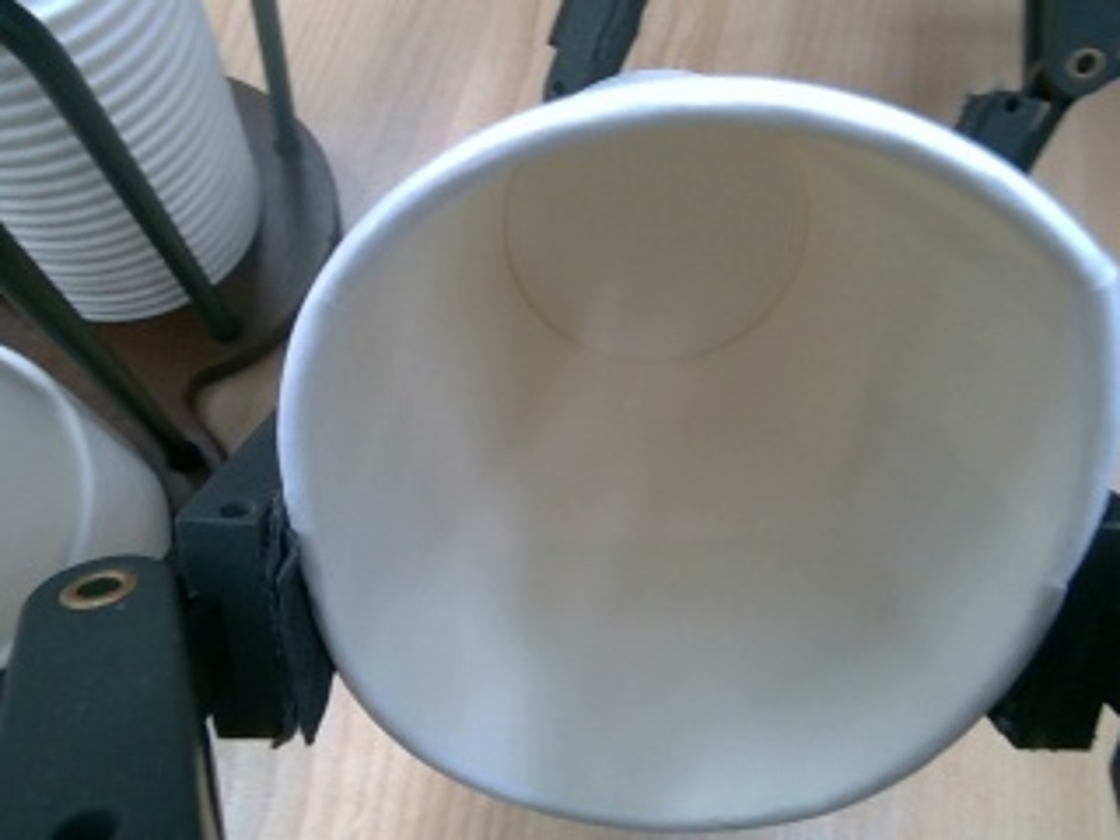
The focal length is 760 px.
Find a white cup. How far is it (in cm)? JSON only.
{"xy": [649, 519], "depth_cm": 10.2}
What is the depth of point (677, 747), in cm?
8.2
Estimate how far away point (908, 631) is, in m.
0.075
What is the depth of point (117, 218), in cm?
17.1
